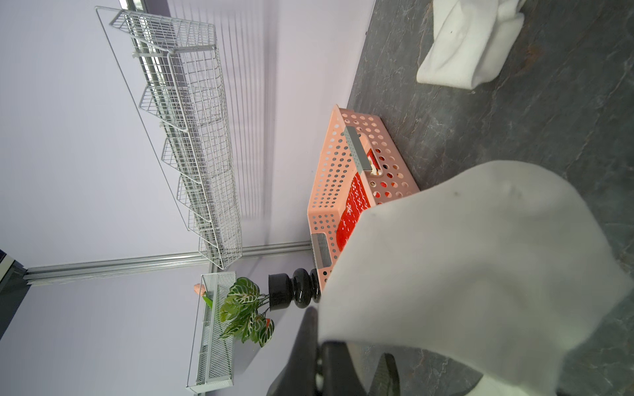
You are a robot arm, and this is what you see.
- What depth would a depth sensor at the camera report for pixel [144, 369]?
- 634 mm
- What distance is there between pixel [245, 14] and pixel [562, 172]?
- 471 mm
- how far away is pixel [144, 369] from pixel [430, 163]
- 887 mm
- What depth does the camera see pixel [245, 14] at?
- 390 mm
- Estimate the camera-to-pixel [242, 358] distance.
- 709 mm
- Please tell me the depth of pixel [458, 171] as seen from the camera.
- 235 mm
